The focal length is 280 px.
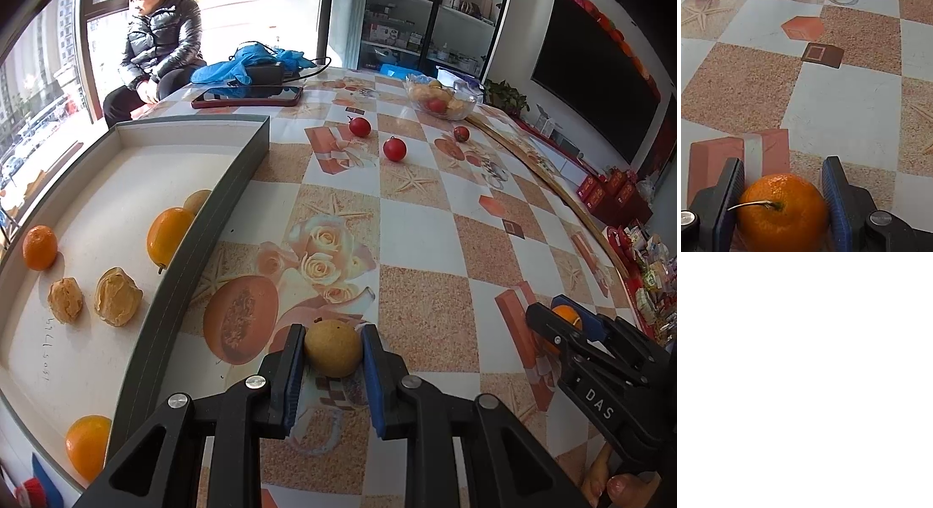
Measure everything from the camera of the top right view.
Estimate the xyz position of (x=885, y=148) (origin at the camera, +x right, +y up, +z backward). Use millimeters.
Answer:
(40, -12, -139)

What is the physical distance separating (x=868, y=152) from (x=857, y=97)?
0.04 m

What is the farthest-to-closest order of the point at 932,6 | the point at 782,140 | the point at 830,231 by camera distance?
the point at 932,6 → the point at 782,140 → the point at 830,231

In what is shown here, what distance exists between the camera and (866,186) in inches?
5.03

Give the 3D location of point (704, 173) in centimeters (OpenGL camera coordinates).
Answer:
(-4.9, -2.4, -12.9)

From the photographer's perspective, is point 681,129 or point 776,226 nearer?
point 776,226

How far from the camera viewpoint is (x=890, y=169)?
13.2 cm

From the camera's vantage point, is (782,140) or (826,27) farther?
(826,27)

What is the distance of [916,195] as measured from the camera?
125 millimetres

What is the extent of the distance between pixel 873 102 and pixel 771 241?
0.10 m

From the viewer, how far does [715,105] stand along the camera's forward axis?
0.499ft

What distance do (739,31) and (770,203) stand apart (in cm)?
14.0

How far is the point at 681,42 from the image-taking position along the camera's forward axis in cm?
18.3

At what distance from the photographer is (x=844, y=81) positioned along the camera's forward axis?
0.16 metres

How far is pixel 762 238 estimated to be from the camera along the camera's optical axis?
0.09 meters

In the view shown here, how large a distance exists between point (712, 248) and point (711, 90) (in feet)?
0.36

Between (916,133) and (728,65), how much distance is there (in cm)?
12.1

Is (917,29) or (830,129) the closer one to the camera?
(830,129)

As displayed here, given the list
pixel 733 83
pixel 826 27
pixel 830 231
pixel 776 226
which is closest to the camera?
pixel 776 226

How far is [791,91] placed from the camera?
16.0cm

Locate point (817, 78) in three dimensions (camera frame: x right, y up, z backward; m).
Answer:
(0.007, 0.028, -0.165)

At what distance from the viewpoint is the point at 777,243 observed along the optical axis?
0.09 meters
